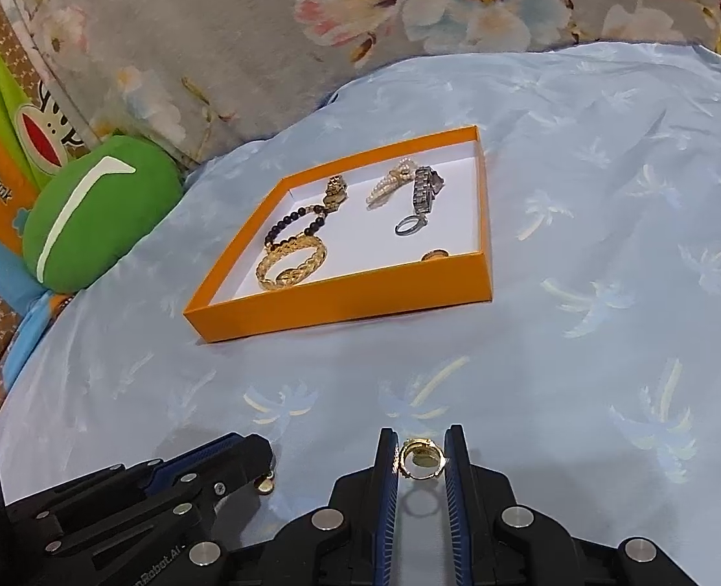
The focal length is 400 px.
[request] Check if the tray near (x=349, y=303) is closer to camera than the spot at (x=93, y=210). Yes or no?
[reply] Yes.
[request] Tell me the distance from the viewpoint to the spot at (x=286, y=126). Answer in m. Digits only.
[reply] 0.636
[request] what depth is the spot at (x=492, y=229) at
Answer in m. Digits only.
[reply] 0.255
[request] What distance separates the spot at (x=396, y=129) from the camera, in m? Digits only.
[reply] 0.453
